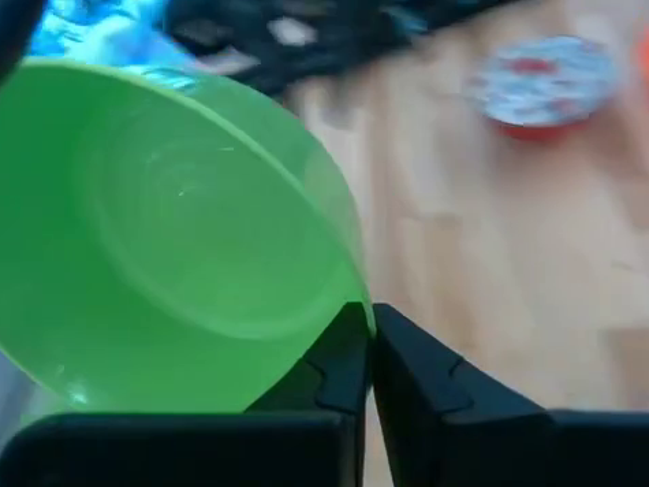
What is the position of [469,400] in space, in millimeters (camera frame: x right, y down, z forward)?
(20, 22, 61)

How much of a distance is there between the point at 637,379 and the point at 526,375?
72 millimetres

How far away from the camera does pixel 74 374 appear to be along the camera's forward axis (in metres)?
0.144

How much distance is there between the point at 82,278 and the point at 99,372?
32 mm

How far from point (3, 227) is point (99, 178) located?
31 mm

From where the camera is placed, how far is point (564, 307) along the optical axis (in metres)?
0.350

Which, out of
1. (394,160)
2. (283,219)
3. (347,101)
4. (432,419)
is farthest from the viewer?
(347,101)

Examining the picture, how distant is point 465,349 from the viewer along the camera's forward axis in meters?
0.365

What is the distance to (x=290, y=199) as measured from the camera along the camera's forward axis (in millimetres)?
127

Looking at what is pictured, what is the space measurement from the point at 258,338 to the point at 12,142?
92 mm

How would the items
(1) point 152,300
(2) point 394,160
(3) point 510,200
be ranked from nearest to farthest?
(1) point 152,300 < (3) point 510,200 < (2) point 394,160

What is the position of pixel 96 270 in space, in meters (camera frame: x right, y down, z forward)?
(-0.078, 0.009, 0.150)

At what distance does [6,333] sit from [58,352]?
16 mm

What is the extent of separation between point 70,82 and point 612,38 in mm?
550

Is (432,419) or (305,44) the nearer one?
(432,419)

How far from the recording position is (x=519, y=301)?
0.367m

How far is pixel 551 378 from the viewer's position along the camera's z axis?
0.328 meters

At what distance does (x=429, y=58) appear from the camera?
0.574m

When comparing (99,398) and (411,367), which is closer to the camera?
(411,367)

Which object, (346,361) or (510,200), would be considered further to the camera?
(510,200)

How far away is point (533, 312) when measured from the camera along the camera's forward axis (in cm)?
35.8

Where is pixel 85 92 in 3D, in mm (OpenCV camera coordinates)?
(-64, -40, 119)

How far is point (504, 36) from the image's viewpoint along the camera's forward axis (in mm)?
541
